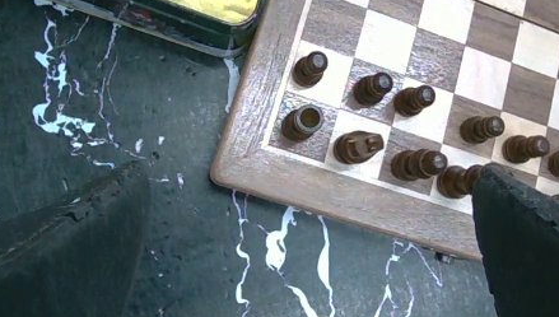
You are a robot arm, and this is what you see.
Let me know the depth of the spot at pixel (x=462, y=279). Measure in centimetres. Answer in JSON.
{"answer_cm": 32.1}
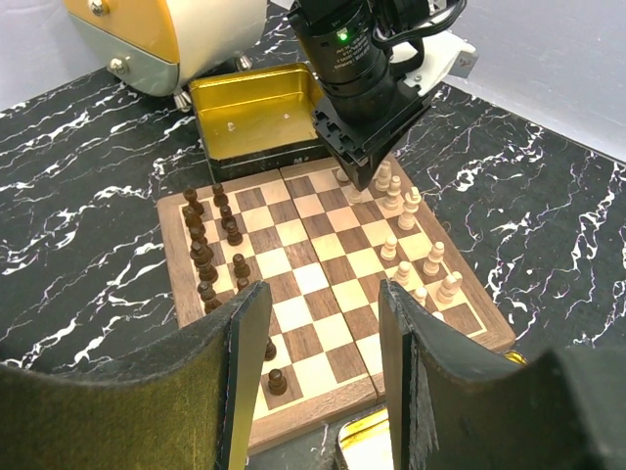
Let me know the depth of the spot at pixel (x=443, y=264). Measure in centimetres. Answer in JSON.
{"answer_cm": 43.0}
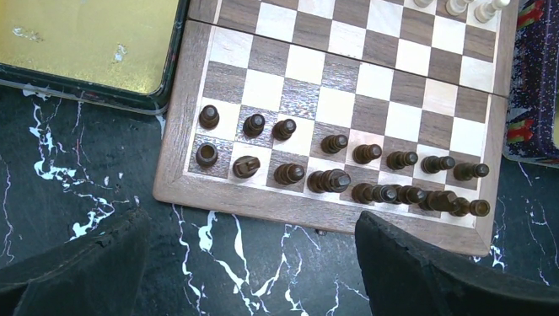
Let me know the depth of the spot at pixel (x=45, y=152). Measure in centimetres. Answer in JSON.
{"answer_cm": 27.7}
